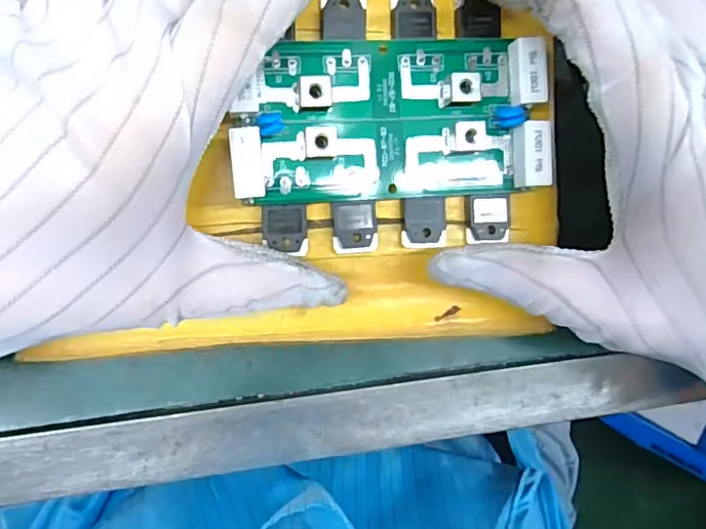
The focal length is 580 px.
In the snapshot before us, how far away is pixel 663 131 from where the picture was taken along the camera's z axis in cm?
16.7

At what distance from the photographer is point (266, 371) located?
22.2 cm

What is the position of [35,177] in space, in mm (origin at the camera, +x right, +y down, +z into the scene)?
(-76, -21, 133)

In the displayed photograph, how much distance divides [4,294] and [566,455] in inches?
17.66

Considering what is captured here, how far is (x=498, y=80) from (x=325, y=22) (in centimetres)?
6.4

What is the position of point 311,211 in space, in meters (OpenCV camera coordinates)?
(-0.015, -0.019, 0.202)

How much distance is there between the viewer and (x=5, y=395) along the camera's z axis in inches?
7.82

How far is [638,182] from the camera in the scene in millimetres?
175

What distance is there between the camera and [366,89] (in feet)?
0.638

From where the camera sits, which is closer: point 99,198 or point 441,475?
point 99,198

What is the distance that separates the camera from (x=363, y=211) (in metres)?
0.201

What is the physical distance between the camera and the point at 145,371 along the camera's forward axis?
8.22 inches

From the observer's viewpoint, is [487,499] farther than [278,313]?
Yes

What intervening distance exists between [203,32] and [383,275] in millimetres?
104

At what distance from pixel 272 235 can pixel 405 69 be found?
0.073 metres

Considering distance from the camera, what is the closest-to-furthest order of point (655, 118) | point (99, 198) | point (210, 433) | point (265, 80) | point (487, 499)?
point (99, 198)
point (655, 118)
point (265, 80)
point (210, 433)
point (487, 499)

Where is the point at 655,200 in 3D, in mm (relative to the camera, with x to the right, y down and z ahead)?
(88, -19, 174)

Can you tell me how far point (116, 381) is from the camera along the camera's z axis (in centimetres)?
20.7

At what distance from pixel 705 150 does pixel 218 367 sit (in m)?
0.173

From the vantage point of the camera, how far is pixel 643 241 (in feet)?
0.592

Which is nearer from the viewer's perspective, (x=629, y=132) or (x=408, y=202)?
(x=629, y=132)

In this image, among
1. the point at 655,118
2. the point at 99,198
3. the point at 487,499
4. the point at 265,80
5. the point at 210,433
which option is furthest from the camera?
the point at 487,499

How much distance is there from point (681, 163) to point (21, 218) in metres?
0.177
